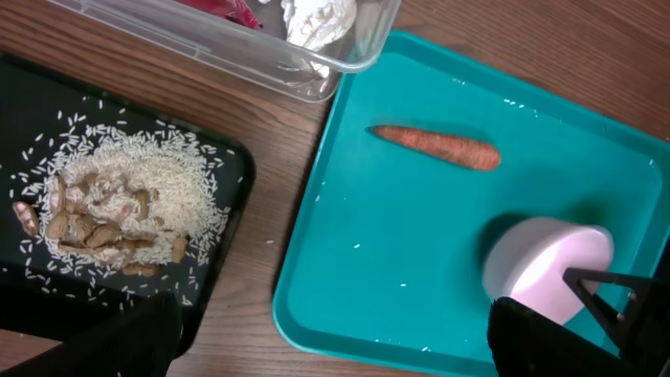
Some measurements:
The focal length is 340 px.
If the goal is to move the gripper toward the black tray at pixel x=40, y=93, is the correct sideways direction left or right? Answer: left
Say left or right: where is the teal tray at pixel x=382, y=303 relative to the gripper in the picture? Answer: right
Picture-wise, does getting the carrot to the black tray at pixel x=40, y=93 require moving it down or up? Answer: up
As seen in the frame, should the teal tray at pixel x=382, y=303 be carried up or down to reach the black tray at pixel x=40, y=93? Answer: up
